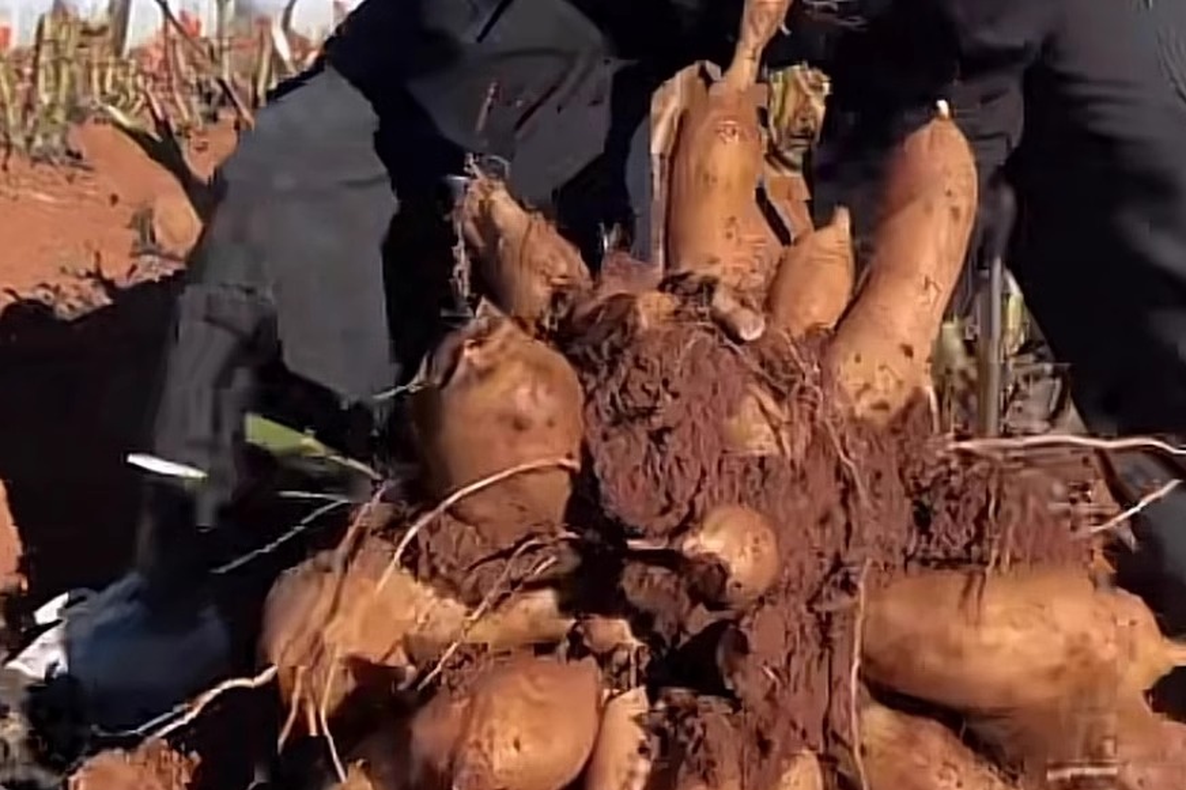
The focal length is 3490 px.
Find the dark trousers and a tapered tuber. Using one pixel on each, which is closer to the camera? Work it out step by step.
Dark trousers: at (335, 282), depth ≈ 223.8 cm
Tapered tuber: at (909, 275), depth ≈ 186.9 cm
Depths: 186.9 < 223.8
Closer: tapered tuber
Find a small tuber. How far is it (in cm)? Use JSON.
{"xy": [378, 627], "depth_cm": 180.7}
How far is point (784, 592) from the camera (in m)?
1.77
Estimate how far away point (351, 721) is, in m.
1.84
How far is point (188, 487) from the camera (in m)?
2.20
